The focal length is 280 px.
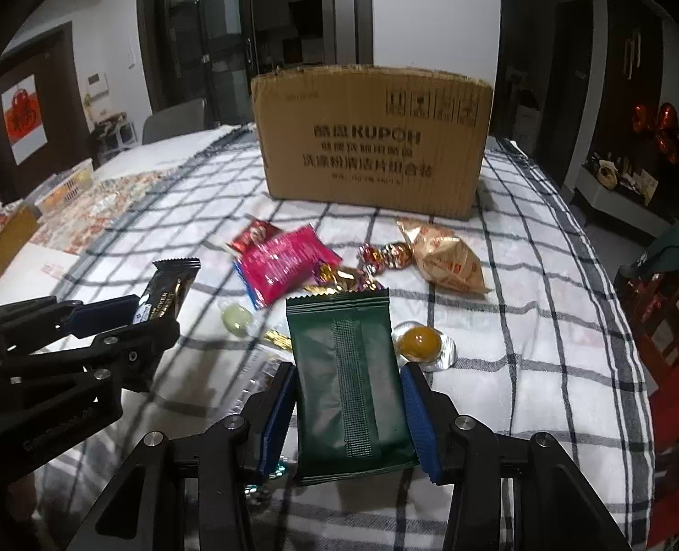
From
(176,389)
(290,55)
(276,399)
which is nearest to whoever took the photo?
(276,399)

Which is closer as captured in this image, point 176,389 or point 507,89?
point 176,389

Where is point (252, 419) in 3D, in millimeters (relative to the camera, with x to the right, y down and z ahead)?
(-28, 45, 78)

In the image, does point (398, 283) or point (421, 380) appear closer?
point (421, 380)

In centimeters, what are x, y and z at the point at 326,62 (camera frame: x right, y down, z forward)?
(-18.4, -272.7, 285.7)

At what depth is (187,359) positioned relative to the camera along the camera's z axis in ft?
0.588

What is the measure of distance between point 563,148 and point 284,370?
10.196 ft

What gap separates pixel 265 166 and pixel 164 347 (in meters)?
0.235

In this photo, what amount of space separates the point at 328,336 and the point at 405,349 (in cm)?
6.7

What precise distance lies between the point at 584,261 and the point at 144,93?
7.862 ft

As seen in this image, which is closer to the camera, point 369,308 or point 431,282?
point 369,308

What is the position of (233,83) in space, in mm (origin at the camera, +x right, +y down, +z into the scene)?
(-666, -1209, 1376)

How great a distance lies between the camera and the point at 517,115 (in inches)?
93.51

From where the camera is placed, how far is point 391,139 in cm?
23.9

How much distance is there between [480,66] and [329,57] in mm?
2702

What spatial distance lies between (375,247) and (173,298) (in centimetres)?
17.5

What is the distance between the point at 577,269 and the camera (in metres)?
0.221

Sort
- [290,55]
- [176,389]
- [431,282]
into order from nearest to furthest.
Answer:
[176,389]
[431,282]
[290,55]

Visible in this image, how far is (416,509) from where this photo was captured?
105 mm

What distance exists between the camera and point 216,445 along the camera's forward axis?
62mm

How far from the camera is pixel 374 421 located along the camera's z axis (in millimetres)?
101

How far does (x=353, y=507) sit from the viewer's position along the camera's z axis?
109mm

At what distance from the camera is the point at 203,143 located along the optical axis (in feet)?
1.999
